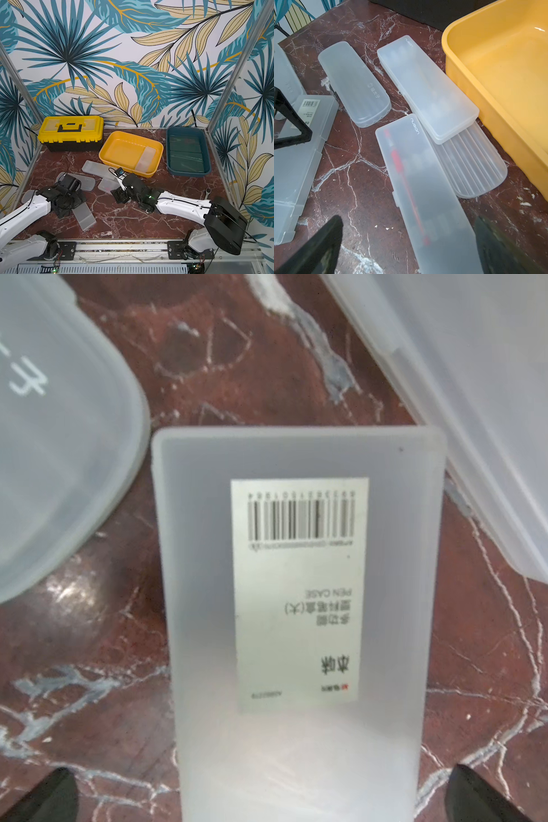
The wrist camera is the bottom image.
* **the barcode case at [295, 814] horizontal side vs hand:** right
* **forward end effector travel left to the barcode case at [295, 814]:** 6 mm
